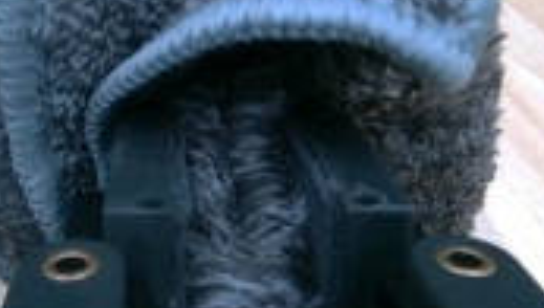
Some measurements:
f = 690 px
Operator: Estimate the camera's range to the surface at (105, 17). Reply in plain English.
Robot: The depth is 0.084 meters.
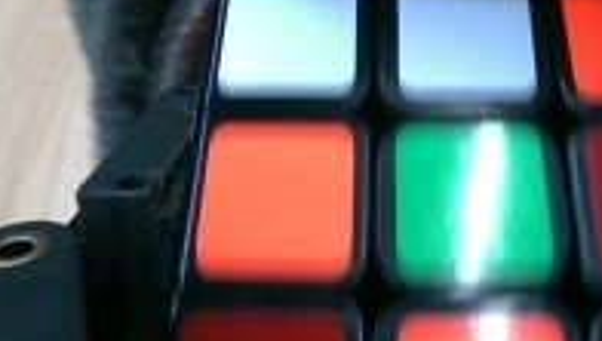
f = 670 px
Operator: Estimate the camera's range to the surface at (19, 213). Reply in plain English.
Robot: The depth is 0.237 meters.
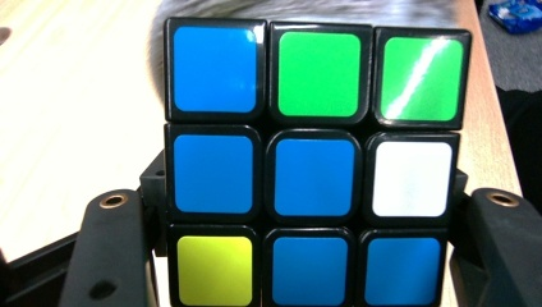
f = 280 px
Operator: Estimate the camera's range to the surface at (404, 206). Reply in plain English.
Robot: The depth is 0.066 meters.
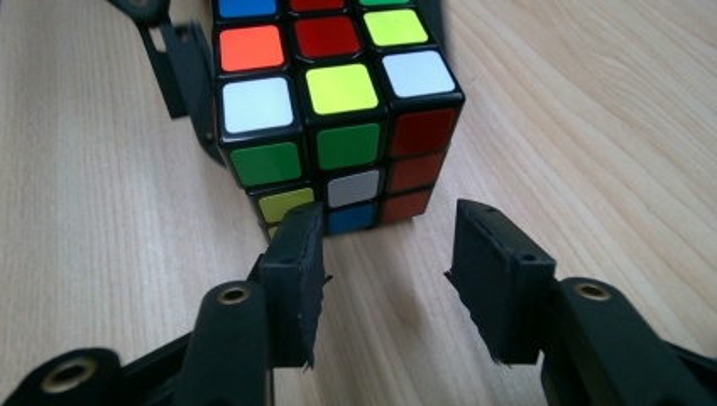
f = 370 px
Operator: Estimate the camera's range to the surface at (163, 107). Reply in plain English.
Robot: The depth is 0.147 meters.
